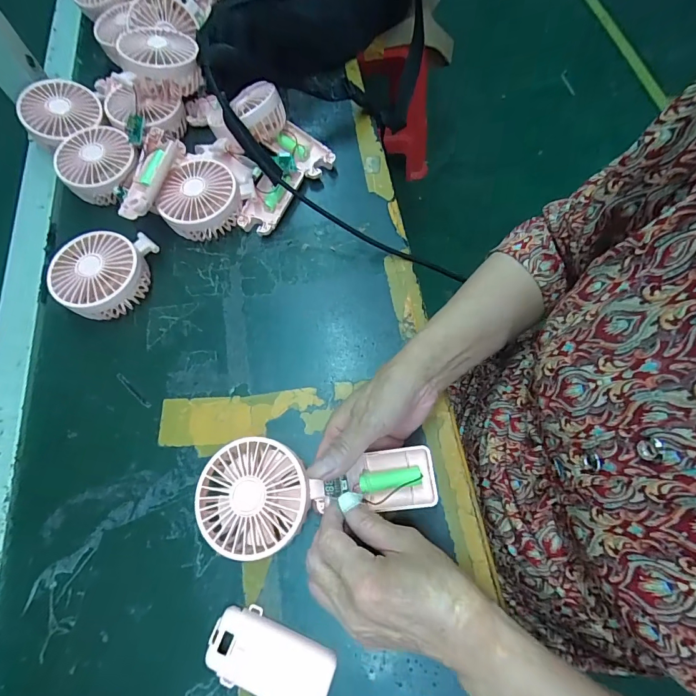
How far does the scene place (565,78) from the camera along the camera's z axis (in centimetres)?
174.7

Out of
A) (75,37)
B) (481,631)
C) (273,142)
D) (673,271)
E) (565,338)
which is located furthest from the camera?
(75,37)

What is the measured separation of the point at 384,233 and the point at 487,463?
25.8 cm

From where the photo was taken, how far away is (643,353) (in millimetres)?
219

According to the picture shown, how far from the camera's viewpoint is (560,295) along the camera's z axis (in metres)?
0.356

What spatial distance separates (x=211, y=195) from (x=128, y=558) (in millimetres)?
350

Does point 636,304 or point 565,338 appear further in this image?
point 565,338

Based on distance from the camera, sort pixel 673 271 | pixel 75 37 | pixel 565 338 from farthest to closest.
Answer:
pixel 75 37, pixel 565 338, pixel 673 271

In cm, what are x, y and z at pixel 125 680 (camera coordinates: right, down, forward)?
(-16.8, 25.1, 29.4)

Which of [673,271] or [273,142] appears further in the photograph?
[273,142]

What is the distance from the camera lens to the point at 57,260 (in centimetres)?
39.0

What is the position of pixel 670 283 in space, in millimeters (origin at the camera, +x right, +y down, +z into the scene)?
(171, -34, 206)

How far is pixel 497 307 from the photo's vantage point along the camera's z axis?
33.0cm

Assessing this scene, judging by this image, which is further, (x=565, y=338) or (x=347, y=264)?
(x=347, y=264)

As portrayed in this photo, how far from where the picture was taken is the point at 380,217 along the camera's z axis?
44.5 cm

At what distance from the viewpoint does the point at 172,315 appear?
0.409 meters

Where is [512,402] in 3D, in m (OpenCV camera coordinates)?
(0.154, 0.050, 0.363)

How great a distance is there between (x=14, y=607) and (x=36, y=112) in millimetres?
517

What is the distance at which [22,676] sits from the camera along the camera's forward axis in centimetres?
29.6

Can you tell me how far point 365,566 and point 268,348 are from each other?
22.5cm

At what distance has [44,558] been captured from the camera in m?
0.327

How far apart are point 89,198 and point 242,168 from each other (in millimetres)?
183

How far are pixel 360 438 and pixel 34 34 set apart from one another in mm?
1615
